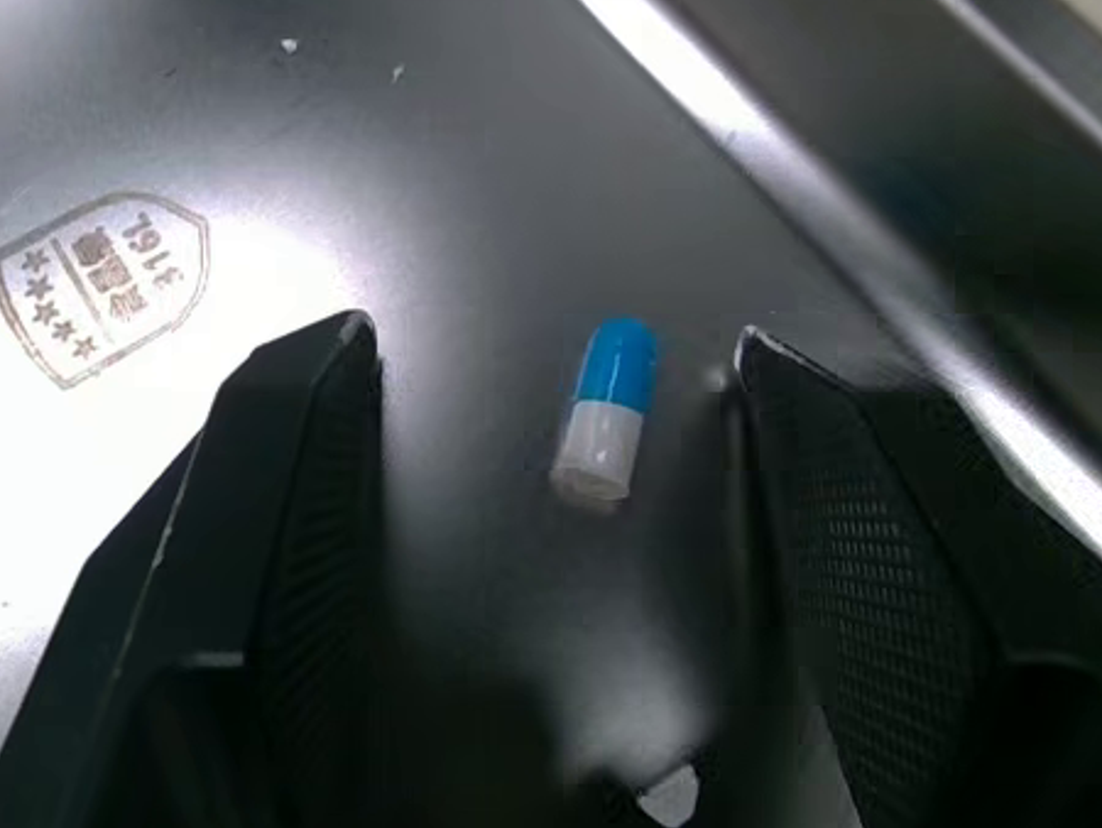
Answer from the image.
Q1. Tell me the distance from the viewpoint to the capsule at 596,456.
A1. 0.101 m

